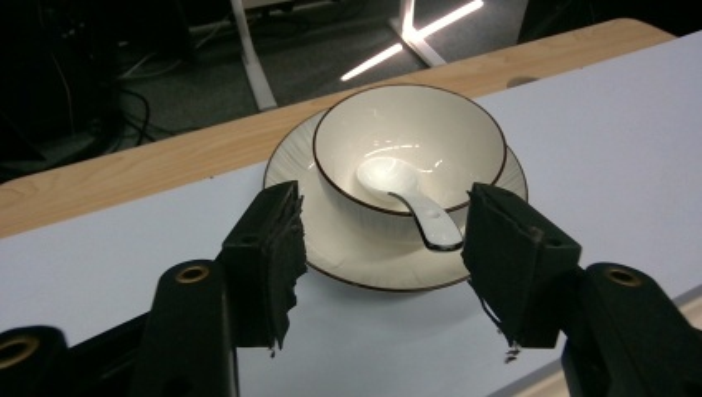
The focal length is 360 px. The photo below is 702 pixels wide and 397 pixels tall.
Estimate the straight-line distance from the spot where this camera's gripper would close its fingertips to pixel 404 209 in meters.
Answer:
0.11

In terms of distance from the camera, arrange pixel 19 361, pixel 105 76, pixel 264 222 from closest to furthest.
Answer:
pixel 19 361 → pixel 264 222 → pixel 105 76

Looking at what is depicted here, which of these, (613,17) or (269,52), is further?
(269,52)

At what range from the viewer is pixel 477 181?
225mm

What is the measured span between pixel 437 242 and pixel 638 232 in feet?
0.66

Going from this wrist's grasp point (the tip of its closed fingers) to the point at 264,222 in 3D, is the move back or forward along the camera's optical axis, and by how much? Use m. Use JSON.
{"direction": "back", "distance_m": 0.032}

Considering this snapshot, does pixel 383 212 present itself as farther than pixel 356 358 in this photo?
No

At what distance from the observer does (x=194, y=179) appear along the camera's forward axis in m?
0.33

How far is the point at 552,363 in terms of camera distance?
197 millimetres

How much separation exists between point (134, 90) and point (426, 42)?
1305 millimetres

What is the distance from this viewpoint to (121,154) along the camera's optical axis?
0.35 m

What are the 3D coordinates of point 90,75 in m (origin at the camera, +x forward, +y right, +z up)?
(1.200, -0.879, 0.417)

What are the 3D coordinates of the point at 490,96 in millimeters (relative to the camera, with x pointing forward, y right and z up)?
(356, 139, 102)

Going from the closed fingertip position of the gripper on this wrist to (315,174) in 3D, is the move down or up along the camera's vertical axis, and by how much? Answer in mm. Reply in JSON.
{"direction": "up", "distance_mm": 26}

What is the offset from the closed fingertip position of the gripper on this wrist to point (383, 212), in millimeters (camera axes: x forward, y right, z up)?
(69, 7, 1)

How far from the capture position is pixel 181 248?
257mm

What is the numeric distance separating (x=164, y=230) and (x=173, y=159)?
0.11 metres

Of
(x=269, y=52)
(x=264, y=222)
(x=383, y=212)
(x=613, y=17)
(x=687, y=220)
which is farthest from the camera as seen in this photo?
(x=269, y=52)

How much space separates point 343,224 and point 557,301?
18.5 cm

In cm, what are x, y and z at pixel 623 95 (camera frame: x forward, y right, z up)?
(35.4, 27.0, 10.3)

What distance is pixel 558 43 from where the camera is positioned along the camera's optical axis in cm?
46.2

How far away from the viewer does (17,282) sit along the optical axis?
0.24 metres

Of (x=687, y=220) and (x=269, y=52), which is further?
(x=269, y=52)

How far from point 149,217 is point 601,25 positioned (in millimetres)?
598

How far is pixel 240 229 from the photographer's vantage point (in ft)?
0.26

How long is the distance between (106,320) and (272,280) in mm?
210

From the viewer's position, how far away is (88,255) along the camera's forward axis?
0.837 feet
